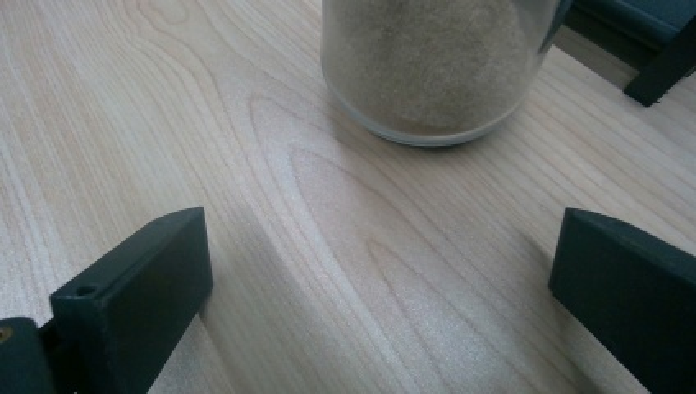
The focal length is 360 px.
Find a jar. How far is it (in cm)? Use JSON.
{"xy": [427, 66], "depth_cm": 9.3}
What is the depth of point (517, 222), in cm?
11.1
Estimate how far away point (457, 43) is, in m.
0.087
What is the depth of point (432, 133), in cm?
11.2
